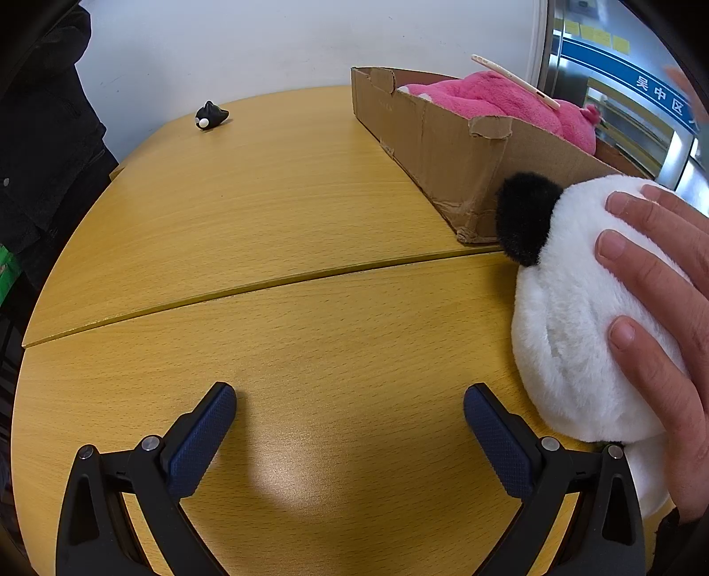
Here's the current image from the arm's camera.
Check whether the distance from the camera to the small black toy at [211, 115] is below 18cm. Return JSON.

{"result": false}

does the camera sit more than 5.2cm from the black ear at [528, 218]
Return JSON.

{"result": true}

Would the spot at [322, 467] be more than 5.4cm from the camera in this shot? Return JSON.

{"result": true}

